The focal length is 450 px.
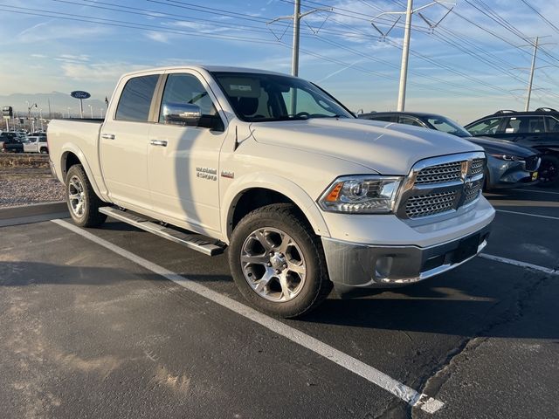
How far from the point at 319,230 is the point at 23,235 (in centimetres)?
459

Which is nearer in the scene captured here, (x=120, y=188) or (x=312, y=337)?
(x=312, y=337)

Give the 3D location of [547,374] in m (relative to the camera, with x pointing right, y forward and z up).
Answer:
(1.71, 2.85, -1.05)

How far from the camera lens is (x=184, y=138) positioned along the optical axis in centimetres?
414

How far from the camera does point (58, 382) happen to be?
106 inches

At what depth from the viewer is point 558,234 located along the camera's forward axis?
6.43 metres

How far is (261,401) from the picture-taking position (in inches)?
100

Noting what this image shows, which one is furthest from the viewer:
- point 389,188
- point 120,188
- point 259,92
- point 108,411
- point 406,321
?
point 120,188

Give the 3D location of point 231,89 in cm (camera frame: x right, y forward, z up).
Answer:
(-44, 412, 111)

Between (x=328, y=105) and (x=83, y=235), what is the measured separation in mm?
3571

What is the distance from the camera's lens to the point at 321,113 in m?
4.64

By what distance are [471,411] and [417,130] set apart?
7.23 ft

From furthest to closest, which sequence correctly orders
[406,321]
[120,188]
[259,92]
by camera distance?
1. [120,188]
2. [259,92]
3. [406,321]

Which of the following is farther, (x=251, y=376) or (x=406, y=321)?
(x=406, y=321)

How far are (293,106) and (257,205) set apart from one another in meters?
1.32

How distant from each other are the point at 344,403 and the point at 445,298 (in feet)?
6.15

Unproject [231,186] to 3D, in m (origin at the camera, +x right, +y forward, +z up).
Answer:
(-0.39, 3.65, 0.19)

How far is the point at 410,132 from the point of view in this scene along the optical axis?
3621 millimetres

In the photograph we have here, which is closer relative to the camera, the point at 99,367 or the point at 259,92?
the point at 99,367

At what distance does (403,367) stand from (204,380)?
50.3 inches

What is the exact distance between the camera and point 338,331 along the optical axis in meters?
3.37

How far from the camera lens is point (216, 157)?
12.5 ft

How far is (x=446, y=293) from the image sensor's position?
411 centimetres
